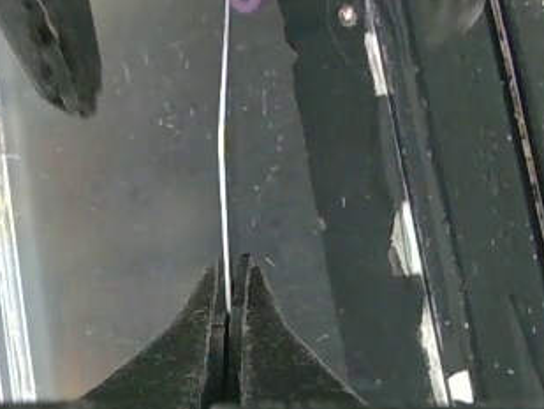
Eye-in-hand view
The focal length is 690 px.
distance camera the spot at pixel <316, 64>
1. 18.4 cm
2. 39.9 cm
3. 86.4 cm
2
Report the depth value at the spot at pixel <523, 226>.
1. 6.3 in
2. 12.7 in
2
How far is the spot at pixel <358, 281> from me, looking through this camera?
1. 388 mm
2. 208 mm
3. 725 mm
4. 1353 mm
1
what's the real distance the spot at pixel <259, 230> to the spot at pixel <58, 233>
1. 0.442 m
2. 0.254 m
2
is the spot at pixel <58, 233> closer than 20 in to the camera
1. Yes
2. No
2
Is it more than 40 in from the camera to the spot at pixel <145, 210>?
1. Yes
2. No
2
